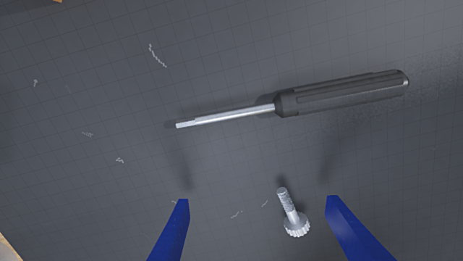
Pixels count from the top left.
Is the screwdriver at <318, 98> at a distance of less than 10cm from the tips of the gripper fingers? yes
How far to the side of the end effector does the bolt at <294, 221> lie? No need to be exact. Should be 0.02m to the right.
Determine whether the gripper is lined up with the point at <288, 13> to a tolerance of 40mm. no
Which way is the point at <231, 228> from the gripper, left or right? Left, I think.
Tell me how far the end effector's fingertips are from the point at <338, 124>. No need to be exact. 0.06m, roughly.
